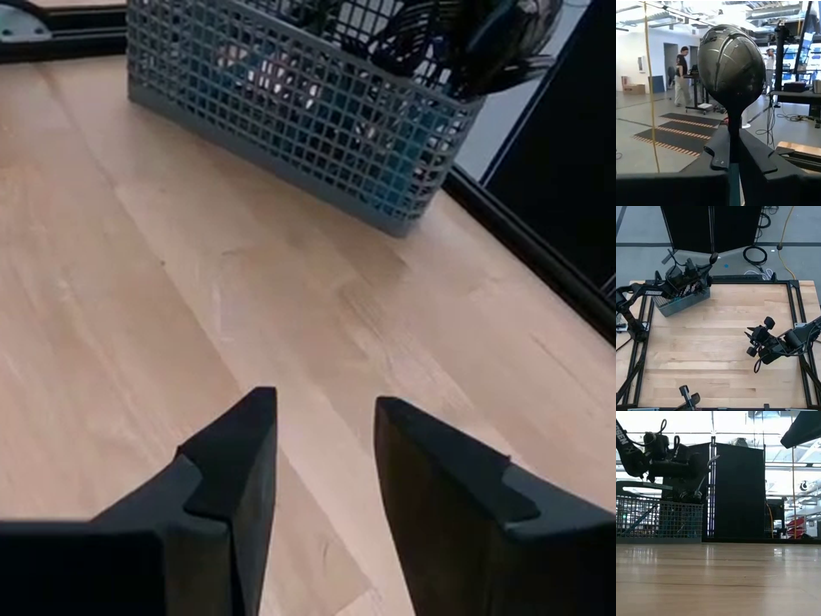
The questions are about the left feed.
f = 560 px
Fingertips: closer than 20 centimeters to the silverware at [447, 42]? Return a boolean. false
